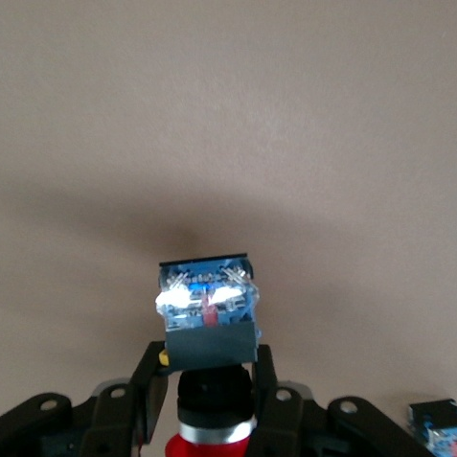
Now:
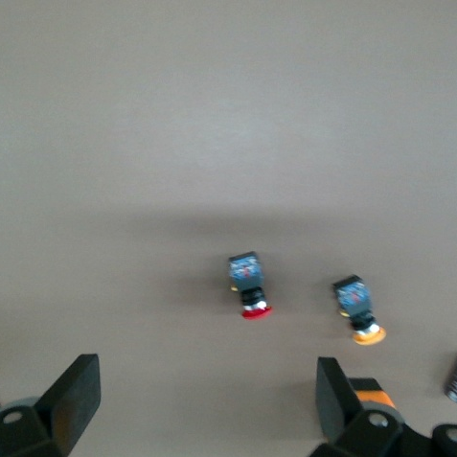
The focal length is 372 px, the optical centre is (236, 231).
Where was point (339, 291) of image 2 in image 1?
[431, 432]
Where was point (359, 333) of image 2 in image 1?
out of view
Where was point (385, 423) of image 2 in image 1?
on the gripper
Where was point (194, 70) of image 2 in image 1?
out of view
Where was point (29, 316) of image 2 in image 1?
out of view
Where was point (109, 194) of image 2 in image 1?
[52, 118]
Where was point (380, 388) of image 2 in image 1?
out of view
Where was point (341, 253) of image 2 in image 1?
[444, 358]
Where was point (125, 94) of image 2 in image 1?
out of view
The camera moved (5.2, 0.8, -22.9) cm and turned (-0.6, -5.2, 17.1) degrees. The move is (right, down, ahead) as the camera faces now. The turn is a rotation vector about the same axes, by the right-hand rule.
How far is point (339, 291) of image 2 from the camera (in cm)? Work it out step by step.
In image 1: (431, 432)
Lens distortion: small
Without the rotation = (431, 432) rotated by (0.6, 5.2, -17.1) degrees = (529, 364)
Shift in x = 529 - 339 = 190 px
Pixels from centre = 529 - 236 = 293 px
Depth = (focal length * move right - pixels from centre * move ahead) / shift = (372 * 5.2 - 293 * (-22.9)) / 190 = (1934.4 - (-6709.7)) / 190 = 8644.1 / 190 = 45.5 cm
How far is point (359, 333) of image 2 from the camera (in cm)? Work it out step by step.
In image 1: out of view, so can't triangulate
Estimated depth: about 46.2 cm
